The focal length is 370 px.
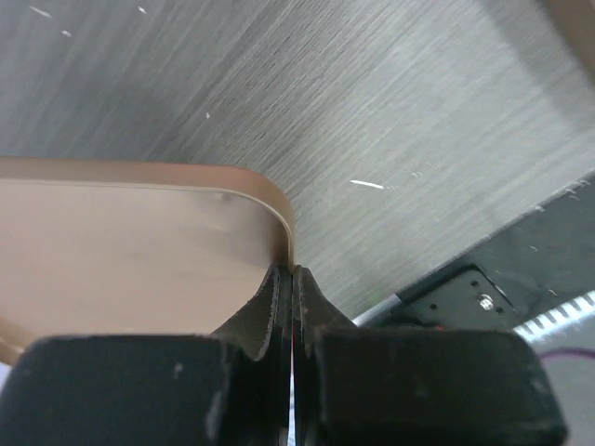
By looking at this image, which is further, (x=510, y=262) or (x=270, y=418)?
(x=510, y=262)

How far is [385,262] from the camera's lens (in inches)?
12.21

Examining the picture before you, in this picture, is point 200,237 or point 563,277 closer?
point 200,237

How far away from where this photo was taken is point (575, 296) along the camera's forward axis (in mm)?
310

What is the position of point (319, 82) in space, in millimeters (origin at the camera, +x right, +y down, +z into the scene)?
(14, -93, 238)

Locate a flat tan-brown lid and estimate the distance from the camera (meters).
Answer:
(131, 252), 0.144 meters

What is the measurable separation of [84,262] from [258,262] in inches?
2.87

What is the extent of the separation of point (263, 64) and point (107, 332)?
18.5 centimetres

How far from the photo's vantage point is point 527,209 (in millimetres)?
273

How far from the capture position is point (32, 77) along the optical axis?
25.2 cm

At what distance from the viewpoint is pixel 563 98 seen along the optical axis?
0.23m

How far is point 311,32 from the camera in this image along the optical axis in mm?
223

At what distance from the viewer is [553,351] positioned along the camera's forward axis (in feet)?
1.15

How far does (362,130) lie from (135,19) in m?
0.16

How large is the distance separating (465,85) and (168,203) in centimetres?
20.2

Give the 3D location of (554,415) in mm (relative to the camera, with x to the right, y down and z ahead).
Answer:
(21, 16, 30)

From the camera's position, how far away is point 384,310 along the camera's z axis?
341 mm

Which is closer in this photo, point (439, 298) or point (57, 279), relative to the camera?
point (57, 279)
